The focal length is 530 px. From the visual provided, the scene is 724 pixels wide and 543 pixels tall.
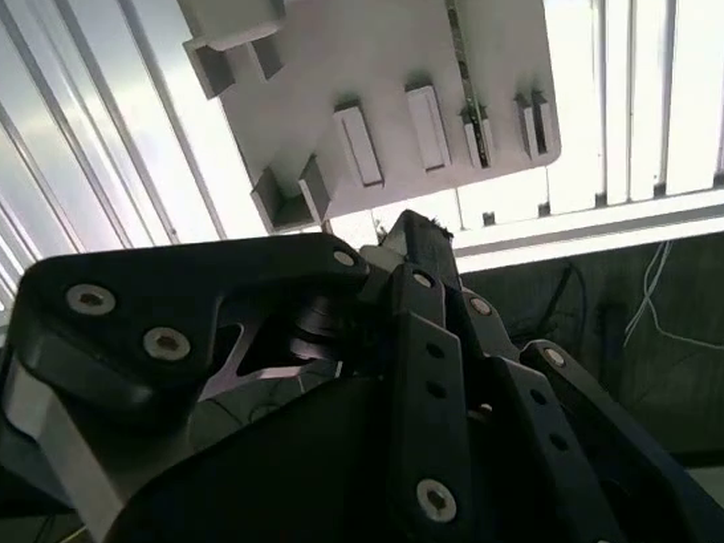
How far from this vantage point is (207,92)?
30.4 cm

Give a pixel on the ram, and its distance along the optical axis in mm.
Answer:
(464, 61), 313 mm

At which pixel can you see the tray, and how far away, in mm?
(360, 48), 319 mm

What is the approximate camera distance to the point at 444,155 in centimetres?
33.8

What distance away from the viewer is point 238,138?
35.8 cm

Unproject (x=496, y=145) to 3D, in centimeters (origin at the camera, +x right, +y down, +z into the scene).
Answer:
(8.9, -8.3, 34.2)

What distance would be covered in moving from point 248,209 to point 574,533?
35.4 cm

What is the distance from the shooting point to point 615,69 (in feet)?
1.045

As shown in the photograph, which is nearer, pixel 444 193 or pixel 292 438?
pixel 292 438

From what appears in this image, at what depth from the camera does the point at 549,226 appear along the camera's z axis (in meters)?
0.380

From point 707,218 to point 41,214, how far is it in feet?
1.622

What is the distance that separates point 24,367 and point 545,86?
12.70 inches

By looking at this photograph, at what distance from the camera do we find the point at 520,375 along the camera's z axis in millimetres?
97

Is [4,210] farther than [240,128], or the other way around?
[4,210]

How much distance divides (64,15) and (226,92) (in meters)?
0.108

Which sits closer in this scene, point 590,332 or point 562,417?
point 562,417

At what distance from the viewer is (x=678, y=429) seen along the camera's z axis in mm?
1578

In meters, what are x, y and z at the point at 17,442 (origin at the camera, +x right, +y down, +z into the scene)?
(-0.052, 0.026, 0.081)

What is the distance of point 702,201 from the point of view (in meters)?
0.357
